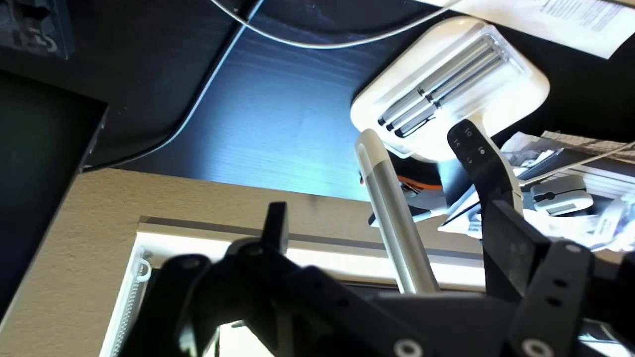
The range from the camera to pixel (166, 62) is 38 centimeters.
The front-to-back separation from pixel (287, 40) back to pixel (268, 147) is 14 centimeters.
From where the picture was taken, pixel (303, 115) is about 44 centimeters away.
